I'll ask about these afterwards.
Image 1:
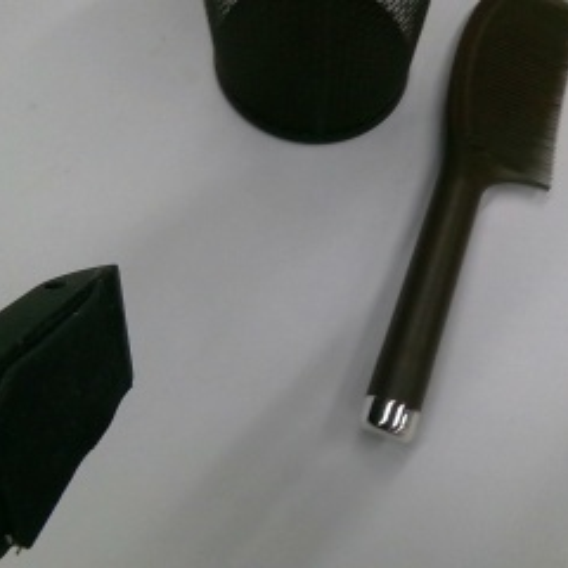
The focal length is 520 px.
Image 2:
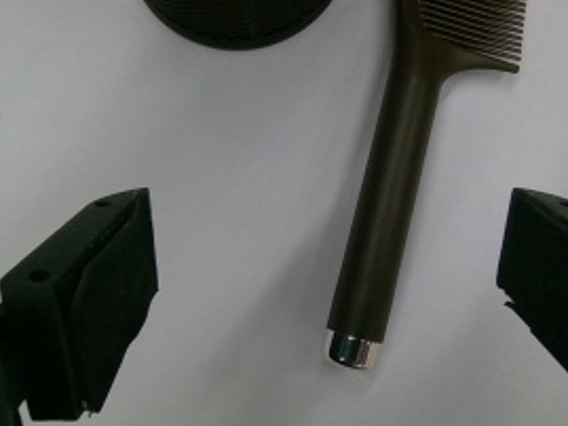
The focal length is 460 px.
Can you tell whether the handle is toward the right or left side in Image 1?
right
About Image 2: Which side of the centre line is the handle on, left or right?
right
